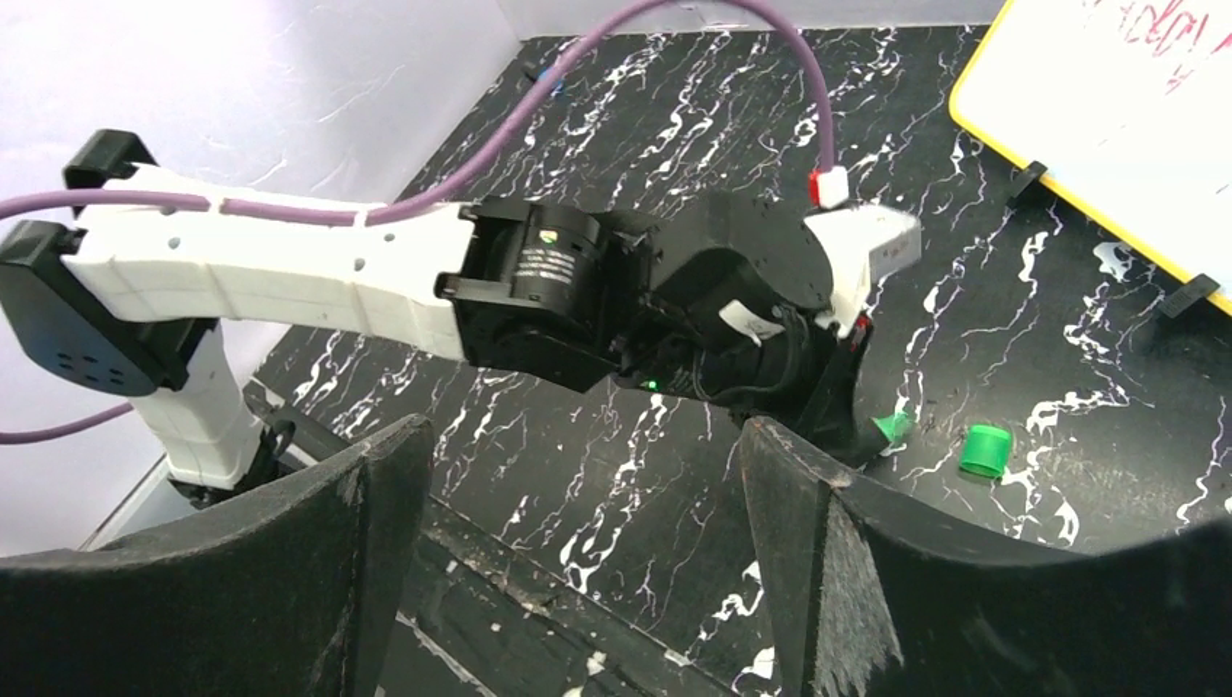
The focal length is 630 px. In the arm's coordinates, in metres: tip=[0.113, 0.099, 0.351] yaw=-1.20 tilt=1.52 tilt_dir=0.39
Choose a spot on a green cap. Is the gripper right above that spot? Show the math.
Green cap: at (990, 442)
Spot straight below the gripper: (815, 672)
Error right in the picture ≈ 0.145 m
Error up in the picture ≈ 0.126 m
Picture right, in the arm's axes = (cos(yaw), sin(yaw)) = (cos(-1.20), sin(-1.20)) = (0.362, -0.932)
Picture up, in the arm's axes = (-sin(yaw), cos(yaw)) = (0.932, 0.362)
Move = error right * picture right + error up * picture up = 0.145 * (0.362, -0.932) + 0.126 * (0.932, 0.362) = (0.170, -0.090) m
Target = tip + move = (0.113, 0.099) + (0.170, -0.090) = (0.283, 0.009) m
Length of the move = sqrt(0.170^2 + (-0.090)^2) = 0.192 m
Lined up (within 0.02 m)? 0.192 >= 0.02, so no
